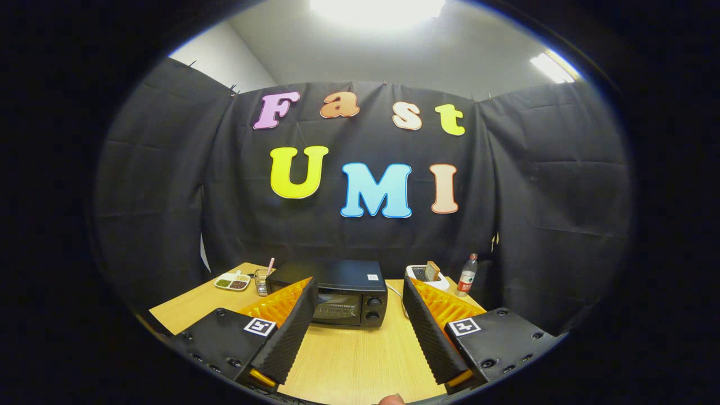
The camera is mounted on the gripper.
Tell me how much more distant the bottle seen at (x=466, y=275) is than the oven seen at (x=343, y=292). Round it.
19 cm

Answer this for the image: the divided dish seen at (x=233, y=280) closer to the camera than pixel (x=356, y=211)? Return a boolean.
True

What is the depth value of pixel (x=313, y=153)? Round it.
93 cm

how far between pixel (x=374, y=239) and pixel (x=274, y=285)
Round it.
60 cm

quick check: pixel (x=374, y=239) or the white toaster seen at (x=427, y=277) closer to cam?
The white toaster seen at (x=427, y=277)

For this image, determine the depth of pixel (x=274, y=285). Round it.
40 cm

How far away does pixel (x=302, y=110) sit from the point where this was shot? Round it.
95 cm

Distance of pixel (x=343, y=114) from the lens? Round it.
97 cm

